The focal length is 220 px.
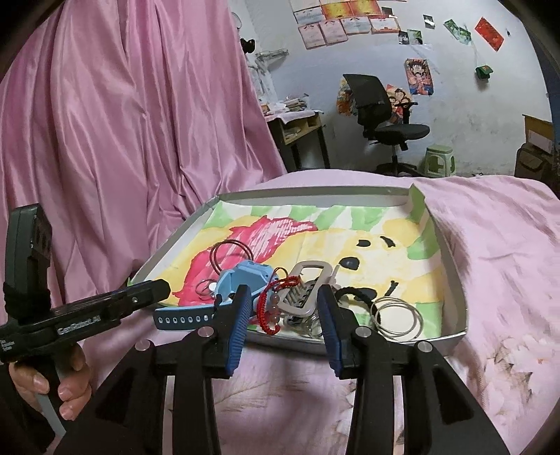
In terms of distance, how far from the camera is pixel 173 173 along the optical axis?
0.743 meters

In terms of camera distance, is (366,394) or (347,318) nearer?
(366,394)

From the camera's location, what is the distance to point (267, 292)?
16.3cm

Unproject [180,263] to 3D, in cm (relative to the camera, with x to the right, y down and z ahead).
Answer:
(-14.4, 3.9, 28.3)

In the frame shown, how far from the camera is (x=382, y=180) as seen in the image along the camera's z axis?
44.3 cm

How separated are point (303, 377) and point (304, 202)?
0.886ft

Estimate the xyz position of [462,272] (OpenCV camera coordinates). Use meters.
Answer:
(0.179, 0.036, 0.154)

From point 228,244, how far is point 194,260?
5.6cm

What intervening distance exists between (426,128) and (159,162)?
173.0 cm

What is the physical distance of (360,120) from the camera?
53.29 inches

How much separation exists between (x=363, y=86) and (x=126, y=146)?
1679 millimetres

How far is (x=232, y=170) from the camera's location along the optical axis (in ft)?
2.848

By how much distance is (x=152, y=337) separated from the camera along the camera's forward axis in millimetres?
173

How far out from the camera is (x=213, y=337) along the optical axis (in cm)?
7.3

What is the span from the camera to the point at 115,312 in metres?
0.099

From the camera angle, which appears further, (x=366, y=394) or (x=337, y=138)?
(x=337, y=138)

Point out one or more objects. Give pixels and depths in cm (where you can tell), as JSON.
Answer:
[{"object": "desk", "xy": [298, 133]}, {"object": "silver carabiner", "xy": [308, 287], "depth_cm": 17.2}, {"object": "office chair", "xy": [382, 116], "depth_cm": 137.4}, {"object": "green stool", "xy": [439, 161], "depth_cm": 138.8}, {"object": "pink curtain", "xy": [123, 123], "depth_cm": 41.7}, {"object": "red cord bracelet", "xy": [268, 308]}]

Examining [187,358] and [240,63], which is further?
[240,63]
